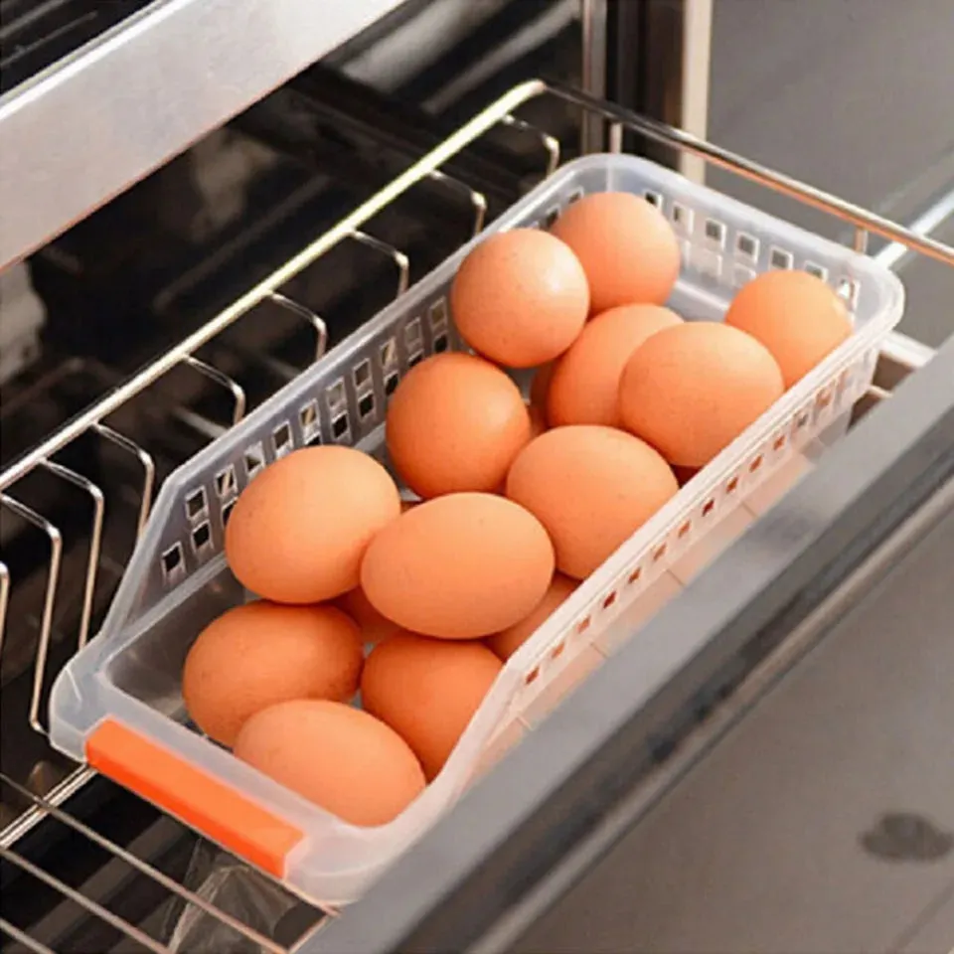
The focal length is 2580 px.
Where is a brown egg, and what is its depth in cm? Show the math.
Location: (458, 565)
Edge pixels: (361, 581), (552, 552)
Size in pixels = √((552 − 361)² + (581 − 552)²) = 193 px
Physical size ≈ 5.6 cm
Depth = focal length × physical size ÷ size in pixels = 2580 × 5.6 ÷ 193 = 74.9 cm
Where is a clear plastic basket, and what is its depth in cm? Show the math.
Location: (349, 411)
Edge pixels: (110, 775), (820, 238)
Size in pixels = √((820 − 110)² + (775 − 238)²) = 890 px
Physical size ≈ 27.7 cm
Depth = focal length × physical size ÷ size in pixels = 2580 × 27.7 ÷ 890 = 80.3 cm
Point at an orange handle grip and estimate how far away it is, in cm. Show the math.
Location: (192, 796)
Edge pixels: (90, 734), (287, 854)
Size in pixels = √((287 − 90)² + (854 − 734)²) = 231 px
Physical size ≈ 6.3 cm
Depth = focal length × physical size ÷ size in pixels = 2580 × 6.3 ÷ 231 = 70.4 cm
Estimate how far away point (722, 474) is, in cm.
78.5
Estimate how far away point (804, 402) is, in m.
0.81
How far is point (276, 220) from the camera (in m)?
0.85
